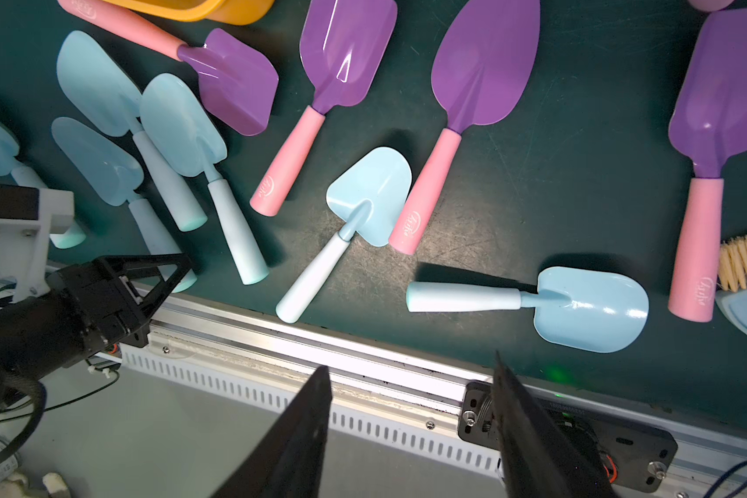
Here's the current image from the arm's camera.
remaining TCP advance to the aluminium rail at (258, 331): 19.9 cm.
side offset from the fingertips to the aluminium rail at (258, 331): 18.0 cm to the left.
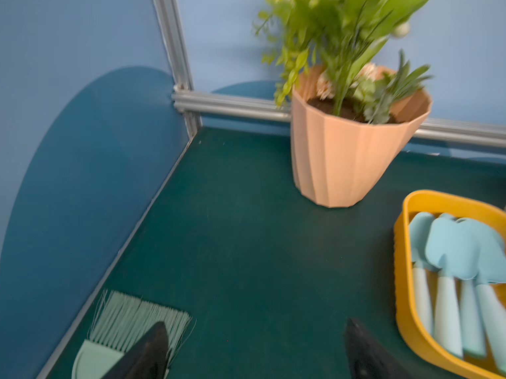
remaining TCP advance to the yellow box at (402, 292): 13.3 cm.
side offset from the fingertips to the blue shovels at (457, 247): 29.0 cm to the right.
